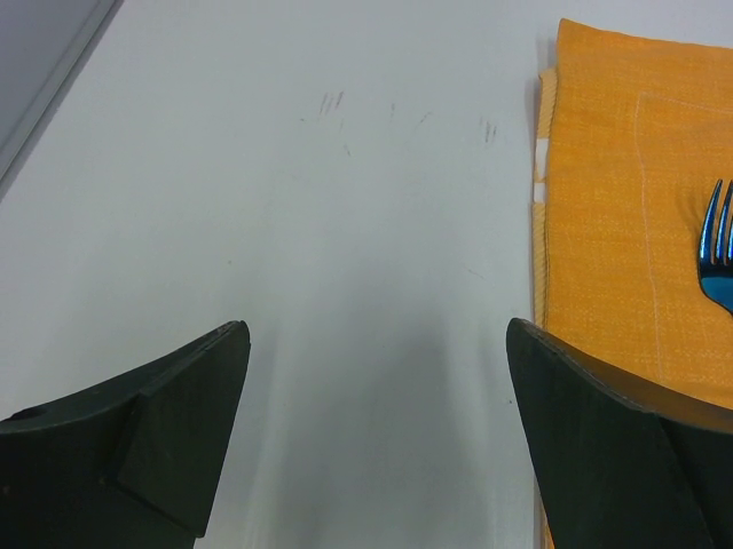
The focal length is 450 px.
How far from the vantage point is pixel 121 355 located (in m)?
0.197

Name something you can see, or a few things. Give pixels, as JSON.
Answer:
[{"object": "fork tines", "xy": [717, 244]}]

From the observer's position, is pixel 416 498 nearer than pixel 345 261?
Yes

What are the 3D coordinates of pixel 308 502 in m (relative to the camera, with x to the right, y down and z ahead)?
(-0.024, 0.087, 0.169)

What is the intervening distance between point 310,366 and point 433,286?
66 mm

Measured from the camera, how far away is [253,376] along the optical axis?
0.191 m

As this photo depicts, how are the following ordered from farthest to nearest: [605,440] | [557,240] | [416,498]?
[557,240] > [416,498] > [605,440]

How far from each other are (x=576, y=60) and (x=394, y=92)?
11.0 cm

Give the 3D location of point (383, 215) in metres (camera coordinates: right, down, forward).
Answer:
(0.005, -0.030, 0.225)

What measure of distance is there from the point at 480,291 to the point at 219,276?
0.123 m

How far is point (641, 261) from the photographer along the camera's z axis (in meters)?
0.207

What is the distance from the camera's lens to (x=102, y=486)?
0.072 meters

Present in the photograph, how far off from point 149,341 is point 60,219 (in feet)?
0.302

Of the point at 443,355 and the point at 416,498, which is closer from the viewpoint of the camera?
the point at 416,498

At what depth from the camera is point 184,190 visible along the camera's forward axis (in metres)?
0.236

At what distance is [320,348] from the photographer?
0.196 meters

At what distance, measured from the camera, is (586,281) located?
0.204 m

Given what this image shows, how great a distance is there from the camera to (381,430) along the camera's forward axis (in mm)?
180
